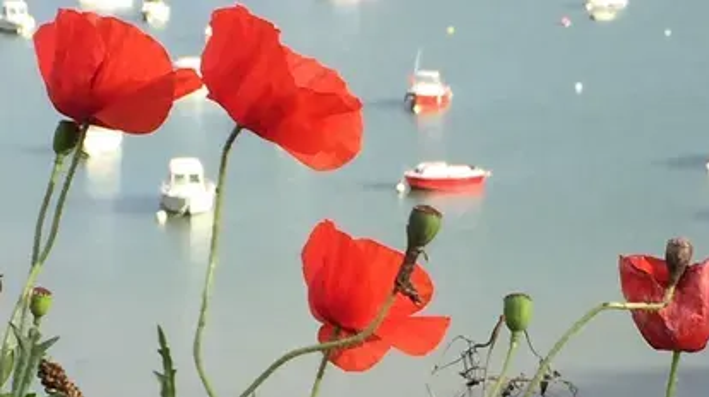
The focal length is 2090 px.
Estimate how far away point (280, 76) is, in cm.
98.9
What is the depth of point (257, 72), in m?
0.989
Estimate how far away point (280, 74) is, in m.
0.989
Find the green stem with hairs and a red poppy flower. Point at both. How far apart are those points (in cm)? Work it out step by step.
Green stem with hairs: at (201, 337), depth ≈ 100.0 cm
Red poppy flower: at (108, 72), depth ≈ 99.8 cm
Offset across the image ≈ 13.4 cm
Depth offset = 100.0 − 99.8 = 0.2 cm
Straight-line distance = √(offset across the image² + depth offset²) = √(13.4² + 0.2²) = 13.4 cm
